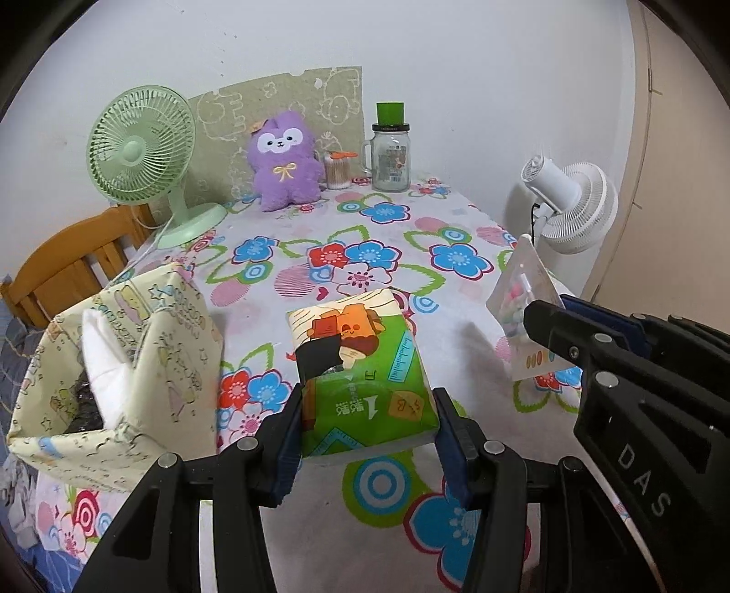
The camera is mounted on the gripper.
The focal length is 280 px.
What's the distance from my viewpoint to the small cotton swab jar near (x=337, y=171)? -> 20.5 in
Can you tell how far the white fan near (x=570, y=205) is from the camera? -> 21.5 in
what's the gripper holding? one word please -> packet
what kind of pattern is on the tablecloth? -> colorful flowers and circles
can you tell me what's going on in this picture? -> a black gripper is holding a colorful packet over a table with a floral cloth, with fans, a purple plush toy, a glass jar and a fabric box around it.
Estimate how far the small cotton swab jar near (x=337, y=171) lies from the green tissue pack near (x=362, y=372) in the physical scene. -> 20.9 in
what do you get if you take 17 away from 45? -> 45 minus 17 is 28.
